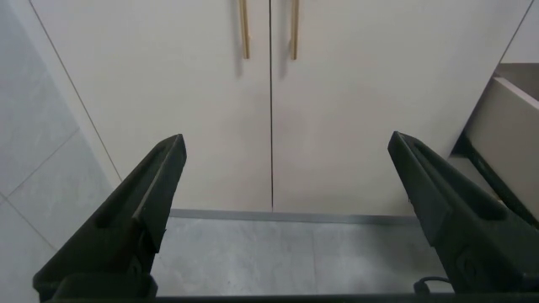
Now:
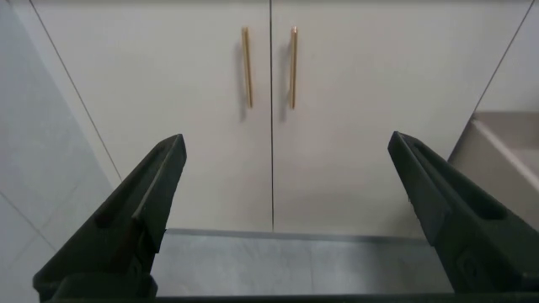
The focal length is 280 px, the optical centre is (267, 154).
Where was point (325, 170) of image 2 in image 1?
[330, 138]
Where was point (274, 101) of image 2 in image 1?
[274, 53]
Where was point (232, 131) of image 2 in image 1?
[227, 92]
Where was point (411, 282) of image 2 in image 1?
[420, 265]
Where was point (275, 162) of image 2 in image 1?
[275, 128]
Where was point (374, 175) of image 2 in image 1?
[383, 144]
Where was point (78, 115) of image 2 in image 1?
[55, 73]
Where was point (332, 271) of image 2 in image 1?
[335, 254]
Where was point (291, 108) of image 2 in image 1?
[293, 59]
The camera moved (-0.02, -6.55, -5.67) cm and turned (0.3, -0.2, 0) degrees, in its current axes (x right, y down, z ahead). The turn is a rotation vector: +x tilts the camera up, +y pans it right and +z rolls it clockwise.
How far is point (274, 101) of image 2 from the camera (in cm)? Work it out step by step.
Match in image 1: (274, 53)
Lens distortion: small
With the camera's turn undone = (274, 53) rotated by (-0.3, 0.2, 0) degrees = (275, 55)
Shift in y = 55 - 101 = -46 px
Pixels from centre = 55 - 154 = -99 px
Depth = (focal length * move down - pixels from centre * move ahead) / shift = (280 * (-6.55) - (-99) * (-5.67)) / (-46) = (-1834 - 561.33) / (-46) = -2395.33 / (-46) = 52.1 cm
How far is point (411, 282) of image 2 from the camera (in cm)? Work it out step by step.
Match in image 1: (420, 265)
Lens distortion: small
With the camera's turn undone = (420, 265) rotated by (-0.3, 0.2, 0) degrees = (422, 267)
Shift in y = 267 - 282 = -15 px
Pixels from centre = 267 - 154 = 113 px
Depth = (focal length * move down - pixels from centre * move ahead) / shift = (280 * (-6.55) - 113 * (-5.67)) / (-15) = (-1834 - (-640.71)) / (-15) = -1193.29 / (-15) = 79.6 cm
